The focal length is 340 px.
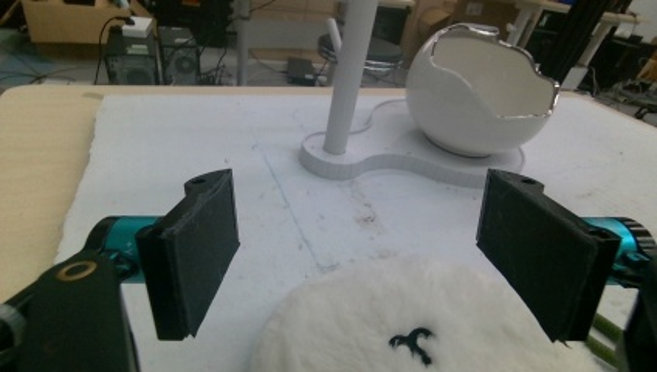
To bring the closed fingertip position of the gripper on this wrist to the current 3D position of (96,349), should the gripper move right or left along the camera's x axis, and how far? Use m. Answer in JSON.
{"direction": "left", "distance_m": 0.043}

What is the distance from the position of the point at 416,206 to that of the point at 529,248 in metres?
0.19

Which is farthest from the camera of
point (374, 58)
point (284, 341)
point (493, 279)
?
point (374, 58)

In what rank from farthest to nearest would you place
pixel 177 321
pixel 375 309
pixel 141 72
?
1. pixel 141 72
2. pixel 375 309
3. pixel 177 321

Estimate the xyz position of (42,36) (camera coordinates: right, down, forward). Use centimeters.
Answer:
(-152.9, -79.7, 179.0)

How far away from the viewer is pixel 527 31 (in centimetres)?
212.5

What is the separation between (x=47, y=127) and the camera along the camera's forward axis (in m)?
0.29

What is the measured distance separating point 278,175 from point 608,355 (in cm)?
23.2

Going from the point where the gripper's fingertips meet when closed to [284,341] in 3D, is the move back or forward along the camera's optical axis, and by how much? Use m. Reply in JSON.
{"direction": "forward", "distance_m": 0.041}

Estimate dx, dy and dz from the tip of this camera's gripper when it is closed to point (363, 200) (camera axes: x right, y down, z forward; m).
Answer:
(0.017, 0.006, 0.150)

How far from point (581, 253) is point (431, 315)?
0.13 metres

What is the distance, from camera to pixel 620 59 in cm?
344.6

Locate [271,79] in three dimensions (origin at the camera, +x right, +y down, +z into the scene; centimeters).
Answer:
(-36.5, -69.3, 221.4)

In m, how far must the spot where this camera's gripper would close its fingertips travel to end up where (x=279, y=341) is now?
0.08

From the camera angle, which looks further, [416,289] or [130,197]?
[130,197]

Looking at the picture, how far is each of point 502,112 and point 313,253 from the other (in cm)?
26.3

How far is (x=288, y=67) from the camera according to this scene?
2377mm

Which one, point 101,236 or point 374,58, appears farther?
point 374,58

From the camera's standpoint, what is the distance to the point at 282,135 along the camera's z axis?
325mm

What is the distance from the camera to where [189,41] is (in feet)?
4.91

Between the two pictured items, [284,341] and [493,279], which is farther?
[493,279]

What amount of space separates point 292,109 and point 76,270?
0.33 m

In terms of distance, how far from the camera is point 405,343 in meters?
0.17

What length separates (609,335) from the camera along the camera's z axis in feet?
0.63

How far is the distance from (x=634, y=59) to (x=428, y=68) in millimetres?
4622

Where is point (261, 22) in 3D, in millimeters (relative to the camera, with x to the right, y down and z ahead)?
(-337, -828, 1703)

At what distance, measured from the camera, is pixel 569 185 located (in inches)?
13.54
